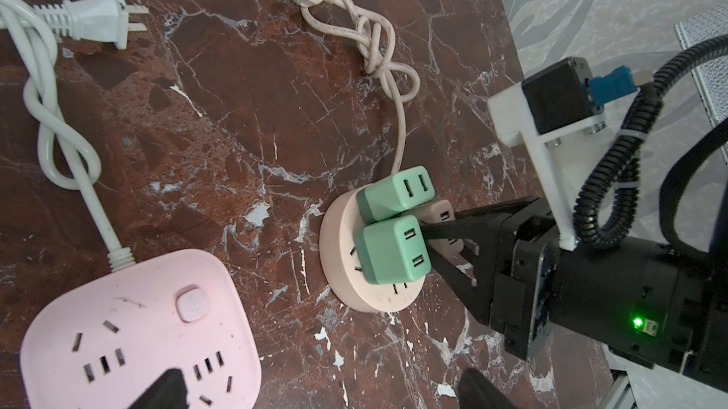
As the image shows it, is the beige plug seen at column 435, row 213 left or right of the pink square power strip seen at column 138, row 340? Right.
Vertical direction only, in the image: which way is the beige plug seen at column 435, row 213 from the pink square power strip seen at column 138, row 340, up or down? Up.
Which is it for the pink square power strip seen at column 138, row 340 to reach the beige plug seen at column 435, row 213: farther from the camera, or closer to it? Farther.
